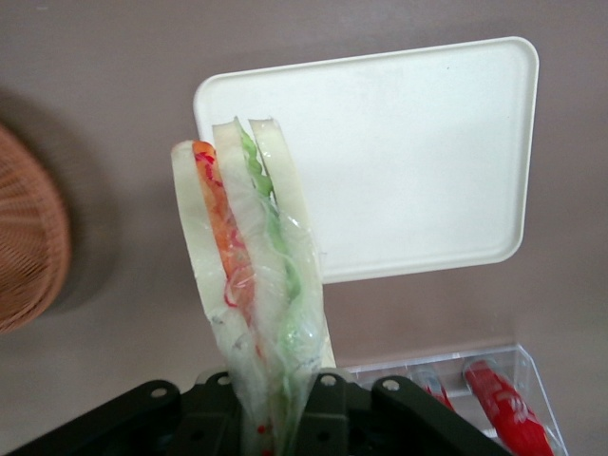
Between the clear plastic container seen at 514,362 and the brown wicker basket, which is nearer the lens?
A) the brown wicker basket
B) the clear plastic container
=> A
